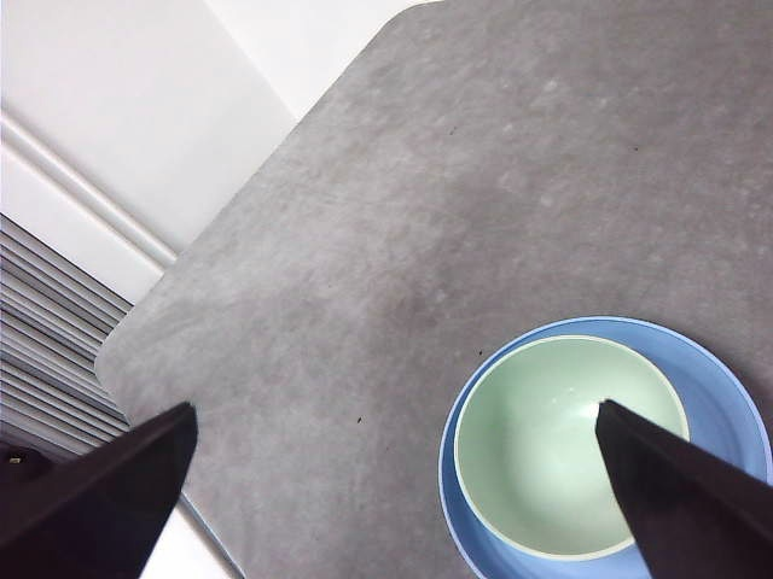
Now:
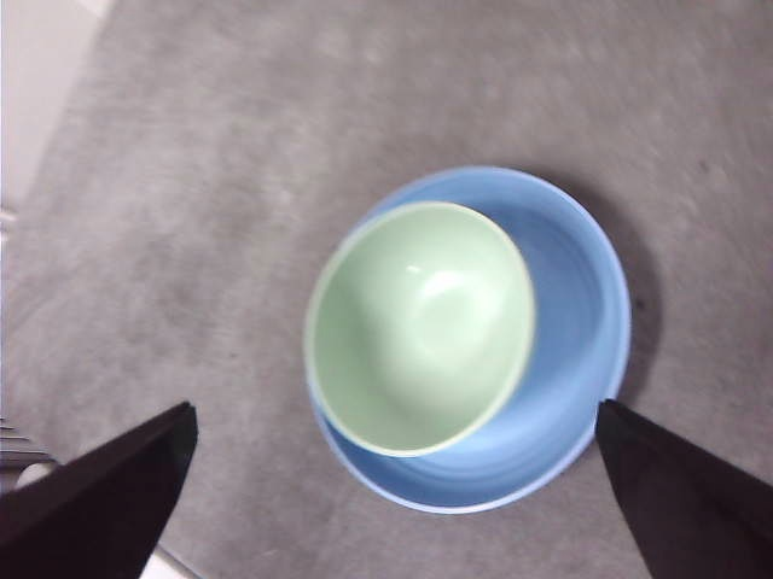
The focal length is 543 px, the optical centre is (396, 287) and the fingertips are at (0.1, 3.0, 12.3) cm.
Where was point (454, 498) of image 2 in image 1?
out of view
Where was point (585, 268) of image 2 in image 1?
[729, 437]
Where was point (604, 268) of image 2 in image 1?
[751, 442]
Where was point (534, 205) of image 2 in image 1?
[688, 367]
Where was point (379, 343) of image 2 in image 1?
[513, 446]
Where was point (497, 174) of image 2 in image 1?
[653, 329]
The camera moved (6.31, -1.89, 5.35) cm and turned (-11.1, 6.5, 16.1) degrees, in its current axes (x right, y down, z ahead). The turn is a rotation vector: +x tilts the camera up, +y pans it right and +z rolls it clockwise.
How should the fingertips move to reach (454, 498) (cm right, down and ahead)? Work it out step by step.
Match in image 1: out of view, so can't triangulate
Depth by eye: about 29.4 cm
Right of the camera = (x - centre x) * depth / focal length = (454 - 396) * 29.4 / 543 = 3.1 cm
Down from the camera = (y - centre y) * depth / focal length = (498 - 287) * 29.4 / 543 = 11.4 cm
Offset = (right, down, depth) - fingertips = (3.1, 11.4, 29.4) - (0.1, 3.0, 12.3) = (3.0, 8.4, 17.1) cm
Between the fingers? no
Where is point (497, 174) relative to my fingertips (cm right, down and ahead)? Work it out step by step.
Match in image 1: (653, 329)
Lens distortion: small
Without the rotation = (653, 329) rotated by (11.1, -6.5, -16.1) degrees = (572, 163)
Parallax in x = 572 - 497 = 75 px
Pixels from centre = 572 - 396 = 176 px
Depth = (focal length * move right - pixels from centre * move ahead) / parallax = (543 * 6.31 - 176 * 5.35) / 75 = (3426.33 - 941.6) / 75 = 2484.73 / 75 = 33.1 cm
Right of the camera = (x - centre x) * depth / focal length = (497 - 396) * 33.1 / 543 = 6.2 cm
Down from the camera = (y - centre y) * depth / focal length = (174 - 287) * 33.1 / 543 = -6.9 cm
Offset = (right, down, depth) - fingertips = (6.2, -6.9, 33.1) - (0.1, 3.0, 12.3) = (6.1, -9.9, 20.8) cm
Between the fingers? no
